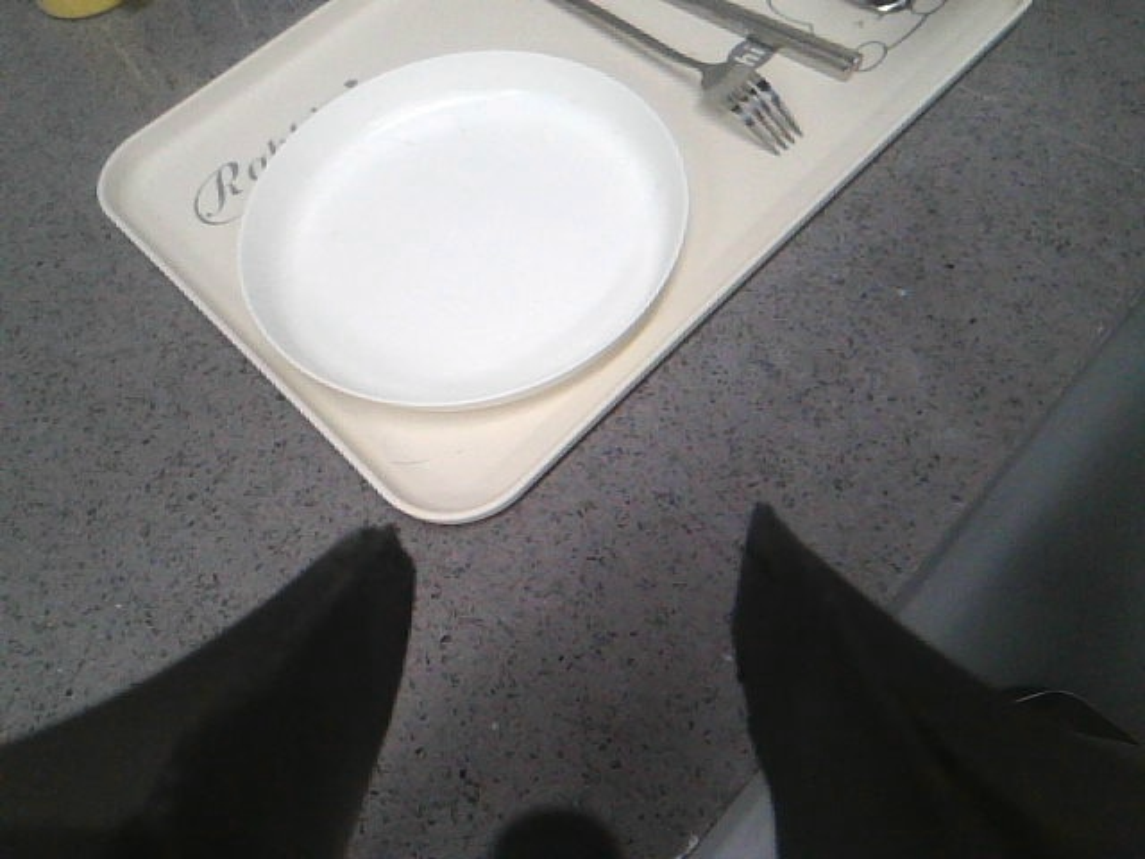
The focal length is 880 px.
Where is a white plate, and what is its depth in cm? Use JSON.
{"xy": [471, 222], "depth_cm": 37.4}
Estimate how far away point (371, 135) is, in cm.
40.1
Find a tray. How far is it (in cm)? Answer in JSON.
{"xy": [176, 183], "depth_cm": 40.9}
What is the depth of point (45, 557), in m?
0.33
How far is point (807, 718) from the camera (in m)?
0.10
